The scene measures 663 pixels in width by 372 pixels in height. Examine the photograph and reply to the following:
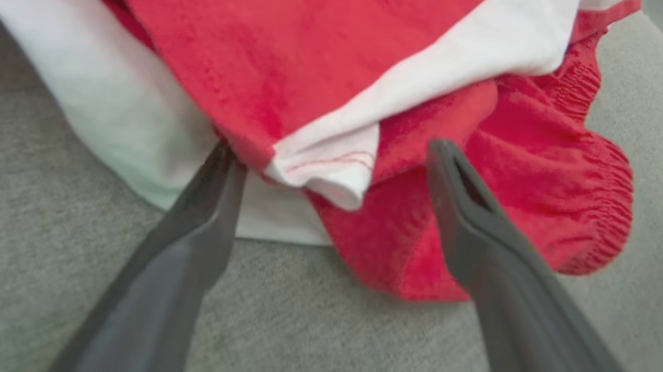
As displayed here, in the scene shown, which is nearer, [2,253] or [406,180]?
[2,253]

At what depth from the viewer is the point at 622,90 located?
0.935 feet

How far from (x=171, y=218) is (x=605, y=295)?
0.184m

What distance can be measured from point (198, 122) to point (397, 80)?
0.051 metres

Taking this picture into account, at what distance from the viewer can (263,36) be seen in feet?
0.327

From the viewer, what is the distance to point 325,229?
0.399ft

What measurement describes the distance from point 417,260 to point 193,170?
0.196 feet

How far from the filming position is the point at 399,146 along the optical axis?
115 millimetres

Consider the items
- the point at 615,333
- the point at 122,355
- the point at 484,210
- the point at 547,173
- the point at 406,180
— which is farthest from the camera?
the point at 615,333

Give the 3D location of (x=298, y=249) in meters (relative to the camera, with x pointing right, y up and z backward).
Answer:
(-0.009, -0.017, -0.123)

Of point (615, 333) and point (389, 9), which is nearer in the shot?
point (389, 9)

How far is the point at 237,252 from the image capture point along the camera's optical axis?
115mm

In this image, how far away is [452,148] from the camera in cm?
9.8

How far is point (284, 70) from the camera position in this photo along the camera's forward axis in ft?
0.328

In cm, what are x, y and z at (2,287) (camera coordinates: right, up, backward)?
(-6.4, -2.0, -8.7)

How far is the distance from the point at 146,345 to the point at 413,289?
71 mm

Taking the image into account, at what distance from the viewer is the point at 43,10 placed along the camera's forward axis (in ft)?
0.244

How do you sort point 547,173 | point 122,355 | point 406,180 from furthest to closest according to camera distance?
point 547,173, point 406,180, point 122,355

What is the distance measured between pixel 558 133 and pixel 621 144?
0.129 m

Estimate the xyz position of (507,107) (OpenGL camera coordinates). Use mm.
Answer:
(58, 26, -148)

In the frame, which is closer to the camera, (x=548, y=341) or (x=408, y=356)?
(x=548, y=341)

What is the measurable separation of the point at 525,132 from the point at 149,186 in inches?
4.67

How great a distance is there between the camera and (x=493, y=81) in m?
0.136
